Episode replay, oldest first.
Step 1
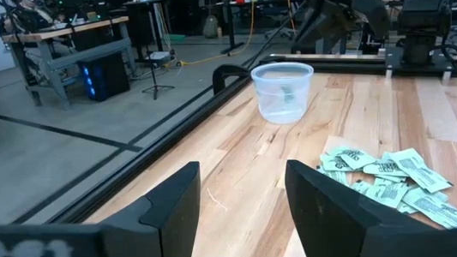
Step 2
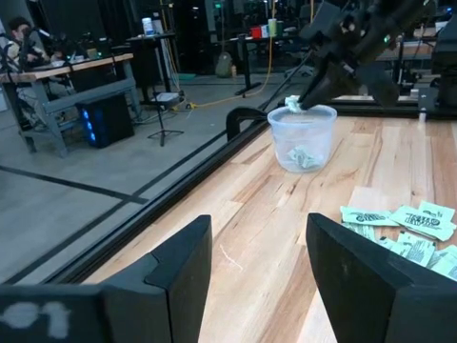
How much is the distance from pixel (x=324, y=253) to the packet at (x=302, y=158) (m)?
0.39
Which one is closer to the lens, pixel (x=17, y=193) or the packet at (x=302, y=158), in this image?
packet at (x=302, y=158)
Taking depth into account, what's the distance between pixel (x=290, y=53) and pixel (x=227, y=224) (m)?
3.74
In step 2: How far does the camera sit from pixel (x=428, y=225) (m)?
0.33
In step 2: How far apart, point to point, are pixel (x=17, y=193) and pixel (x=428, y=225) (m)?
2.85
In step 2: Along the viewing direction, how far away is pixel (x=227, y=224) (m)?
0.38
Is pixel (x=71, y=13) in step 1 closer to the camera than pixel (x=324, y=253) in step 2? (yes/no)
No.
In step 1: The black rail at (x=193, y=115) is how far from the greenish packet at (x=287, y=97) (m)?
0.18
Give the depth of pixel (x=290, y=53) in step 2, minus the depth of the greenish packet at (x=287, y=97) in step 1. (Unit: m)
3.28
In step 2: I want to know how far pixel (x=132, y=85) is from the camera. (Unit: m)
3.42
